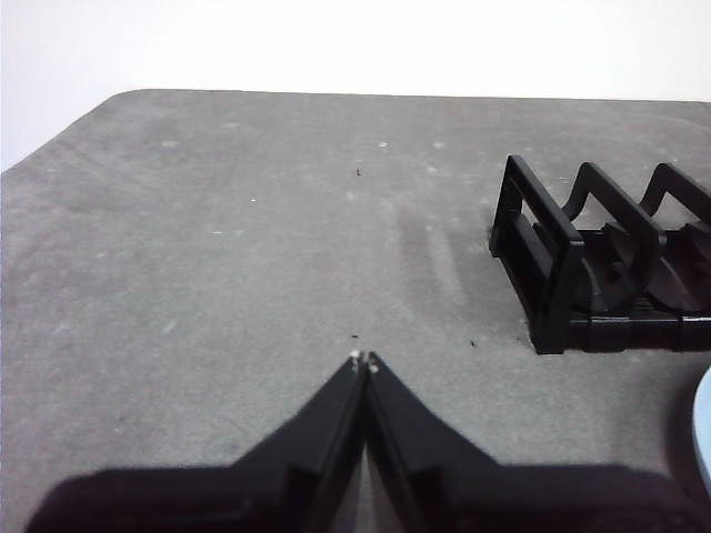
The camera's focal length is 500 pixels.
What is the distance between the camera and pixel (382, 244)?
40.1 cm
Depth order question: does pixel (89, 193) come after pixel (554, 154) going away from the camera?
No
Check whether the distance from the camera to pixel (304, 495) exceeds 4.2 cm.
Yes
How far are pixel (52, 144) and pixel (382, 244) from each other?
40.5 cm
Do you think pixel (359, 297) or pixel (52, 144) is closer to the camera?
Pixel (359, 297)
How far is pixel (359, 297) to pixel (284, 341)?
6.4 cm
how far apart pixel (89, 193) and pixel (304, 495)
47.2 cm
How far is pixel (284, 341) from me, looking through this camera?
30.4 cm
